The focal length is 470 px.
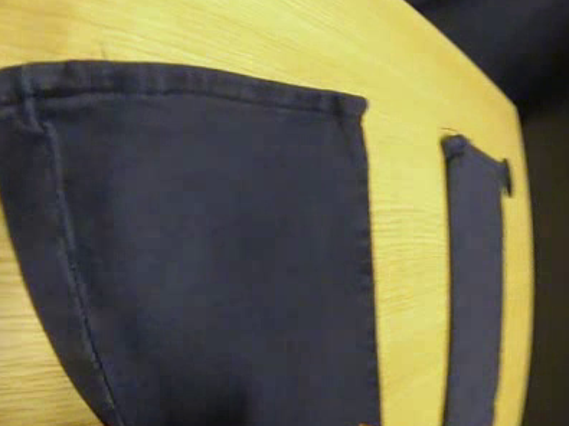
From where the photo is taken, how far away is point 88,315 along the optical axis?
4.82 inches

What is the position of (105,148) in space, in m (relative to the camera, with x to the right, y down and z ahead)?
(-0.054, -0.023, 0.133)

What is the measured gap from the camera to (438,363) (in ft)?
1.052

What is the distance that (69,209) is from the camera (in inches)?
4.79

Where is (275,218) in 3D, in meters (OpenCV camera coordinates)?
(-0.003, 0.002, 0.190)

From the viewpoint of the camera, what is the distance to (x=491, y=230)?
43.4 centimetres

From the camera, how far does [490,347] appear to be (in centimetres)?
41.5

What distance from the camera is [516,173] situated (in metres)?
0.603

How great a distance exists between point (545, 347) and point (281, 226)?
1.978ft

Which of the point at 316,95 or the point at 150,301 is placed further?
the point at 316,95

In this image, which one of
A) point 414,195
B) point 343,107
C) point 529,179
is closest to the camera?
point 343,107

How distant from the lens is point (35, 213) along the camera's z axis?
11.5cm

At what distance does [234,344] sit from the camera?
0.534 ft

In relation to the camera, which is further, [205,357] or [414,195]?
[414,195]

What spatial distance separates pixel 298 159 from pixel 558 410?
641mm

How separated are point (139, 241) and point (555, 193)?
2.157 feet

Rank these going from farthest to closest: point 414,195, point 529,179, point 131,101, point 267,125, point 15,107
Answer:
point 529,179
point 414,195
point 267,125
point 131,101
point 15,107

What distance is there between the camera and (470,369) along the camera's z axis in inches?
14.48

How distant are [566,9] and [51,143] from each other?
0.763 meters

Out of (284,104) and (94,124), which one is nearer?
(94,124)

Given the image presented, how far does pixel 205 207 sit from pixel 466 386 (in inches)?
12.69

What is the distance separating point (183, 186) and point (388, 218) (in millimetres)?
153

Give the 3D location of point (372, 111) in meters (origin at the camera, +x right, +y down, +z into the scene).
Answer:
(0.055, -0.072, 0.277)
